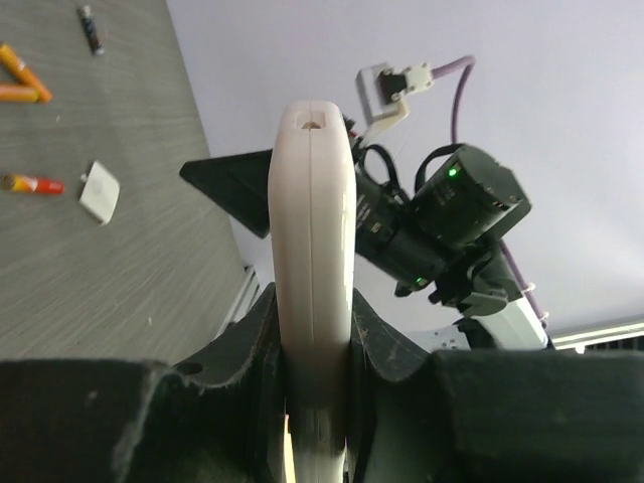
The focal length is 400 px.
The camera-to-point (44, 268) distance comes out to 266 millimeters.
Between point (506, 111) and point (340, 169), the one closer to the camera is point (340, 169).
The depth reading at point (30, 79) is 277 millimeters.
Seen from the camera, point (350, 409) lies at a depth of 105 millimeters.
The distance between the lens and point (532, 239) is 766 millimeters.
